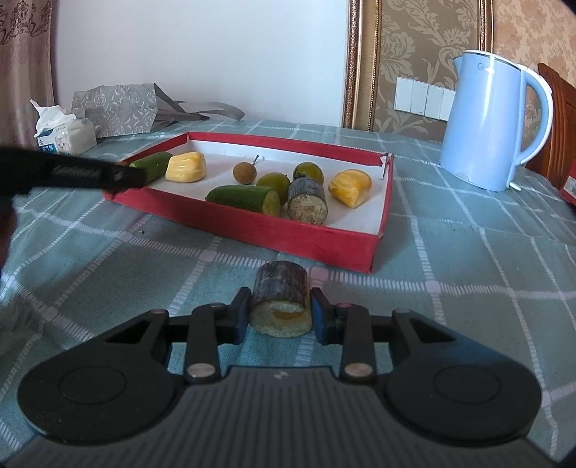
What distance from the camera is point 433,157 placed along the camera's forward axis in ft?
1.465

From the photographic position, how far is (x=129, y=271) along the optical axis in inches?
7.40

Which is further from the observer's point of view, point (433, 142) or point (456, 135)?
point (433, 142)

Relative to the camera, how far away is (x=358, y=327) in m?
0.079

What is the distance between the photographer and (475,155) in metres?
0.342

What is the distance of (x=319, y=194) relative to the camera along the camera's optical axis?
0.741 ft

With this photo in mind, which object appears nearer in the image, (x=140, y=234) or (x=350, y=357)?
(x=350, y=357)

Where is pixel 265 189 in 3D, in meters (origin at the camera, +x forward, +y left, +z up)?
(0.223, 0.012, 0.032)

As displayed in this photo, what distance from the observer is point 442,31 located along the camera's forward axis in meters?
0.448

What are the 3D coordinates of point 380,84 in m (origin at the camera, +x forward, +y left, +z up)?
(0.572, -0.254, 0.360)

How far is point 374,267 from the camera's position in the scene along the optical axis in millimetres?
200

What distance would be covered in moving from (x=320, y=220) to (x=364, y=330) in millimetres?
160

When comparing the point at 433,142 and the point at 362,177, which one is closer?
the point at 362,177

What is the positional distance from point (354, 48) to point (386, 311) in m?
0.617

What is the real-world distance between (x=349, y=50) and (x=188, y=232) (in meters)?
0.583

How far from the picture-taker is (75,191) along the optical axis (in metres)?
0.307

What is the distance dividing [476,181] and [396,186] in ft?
0.573

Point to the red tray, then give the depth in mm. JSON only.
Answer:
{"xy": [313, 247], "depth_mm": 192}
